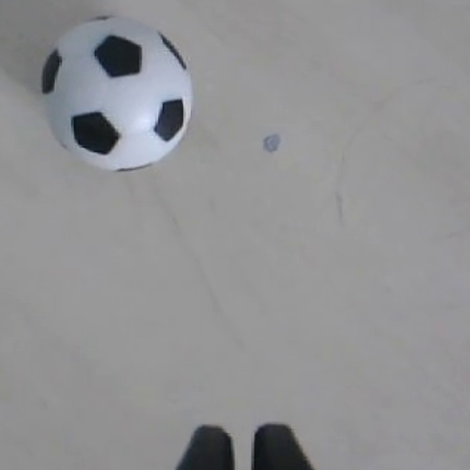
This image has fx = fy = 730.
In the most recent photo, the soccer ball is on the left.
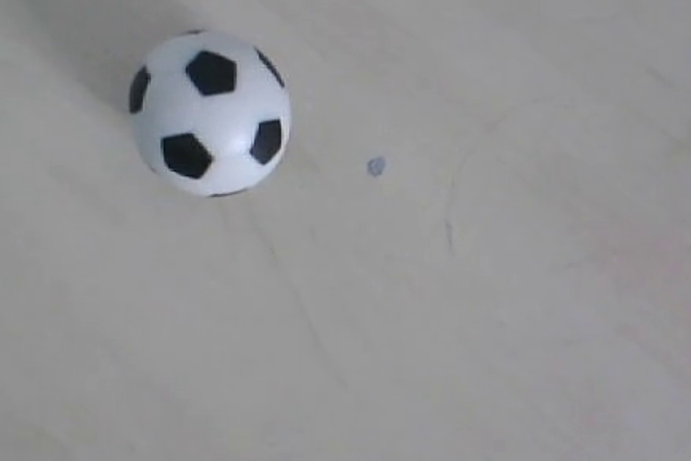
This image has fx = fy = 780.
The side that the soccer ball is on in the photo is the left.
